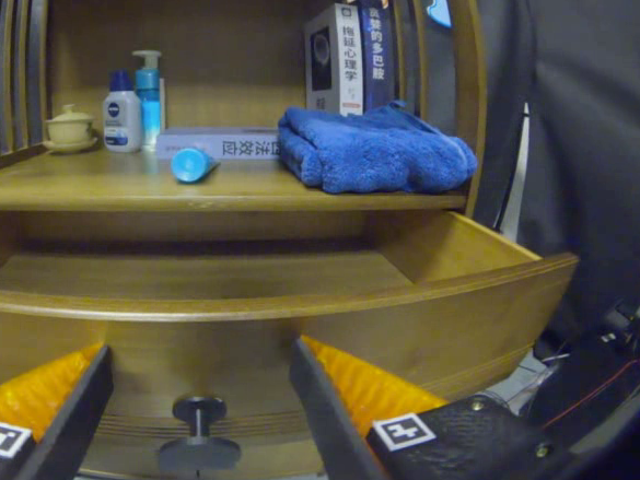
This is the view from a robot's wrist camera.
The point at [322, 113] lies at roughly 39.5 cm from the camera.
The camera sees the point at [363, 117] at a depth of 42.1 cm.
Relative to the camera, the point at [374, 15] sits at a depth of 40.1 cm.
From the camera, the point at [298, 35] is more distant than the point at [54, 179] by 25.6 cm.
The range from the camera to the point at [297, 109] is 39.5 cm.
